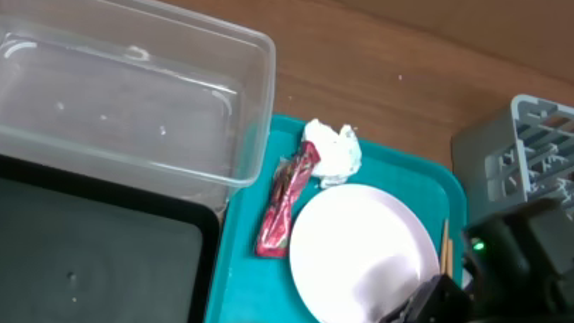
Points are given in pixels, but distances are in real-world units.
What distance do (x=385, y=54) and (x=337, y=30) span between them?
8.0 centimetres

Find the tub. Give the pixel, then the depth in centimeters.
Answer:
(103, 88), 52.1 centimeters

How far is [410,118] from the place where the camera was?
67.8cm

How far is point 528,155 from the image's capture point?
2.210 feet

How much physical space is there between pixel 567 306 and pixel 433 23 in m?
0.53

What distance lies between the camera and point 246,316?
473mm

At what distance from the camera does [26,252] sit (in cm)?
41.7

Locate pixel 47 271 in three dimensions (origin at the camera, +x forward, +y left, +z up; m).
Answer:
(0.418, 0.235, -0.107)

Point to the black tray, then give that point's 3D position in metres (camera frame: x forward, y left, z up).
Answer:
(54, 272), at (0.420, 0.229, -0.109)

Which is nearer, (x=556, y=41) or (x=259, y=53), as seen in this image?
(x=259, y=53)

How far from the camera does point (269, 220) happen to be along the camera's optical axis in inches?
19.91

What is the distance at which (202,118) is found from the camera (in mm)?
552

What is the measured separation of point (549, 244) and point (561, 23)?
515 millimetres

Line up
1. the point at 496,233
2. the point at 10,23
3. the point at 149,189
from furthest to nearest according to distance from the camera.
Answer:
1. the point at 10,23
2. the point at 149,189
3. the point at 496,233

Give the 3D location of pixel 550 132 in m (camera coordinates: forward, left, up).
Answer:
(0.659, -0.344, 0.036)

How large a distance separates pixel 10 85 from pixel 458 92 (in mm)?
615

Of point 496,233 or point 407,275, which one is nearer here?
point 496,233

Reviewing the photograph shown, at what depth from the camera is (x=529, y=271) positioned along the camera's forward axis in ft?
1.11

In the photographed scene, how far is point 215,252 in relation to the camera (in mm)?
476
